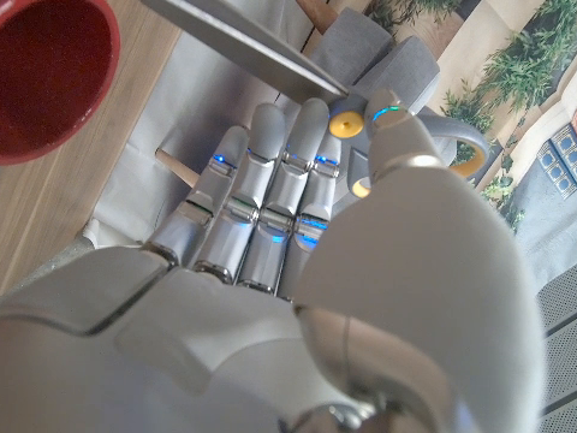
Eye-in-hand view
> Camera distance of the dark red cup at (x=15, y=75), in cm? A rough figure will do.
Roughly 17 cm
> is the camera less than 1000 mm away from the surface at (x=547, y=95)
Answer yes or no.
Yes
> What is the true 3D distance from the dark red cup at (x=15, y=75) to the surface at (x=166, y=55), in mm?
Roughly 325 mm
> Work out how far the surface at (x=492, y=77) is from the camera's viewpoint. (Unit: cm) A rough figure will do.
Roughly 41 cm
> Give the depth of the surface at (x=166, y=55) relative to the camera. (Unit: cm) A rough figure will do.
Roughly 45 cm
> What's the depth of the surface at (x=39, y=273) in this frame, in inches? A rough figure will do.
Roughly 19 in
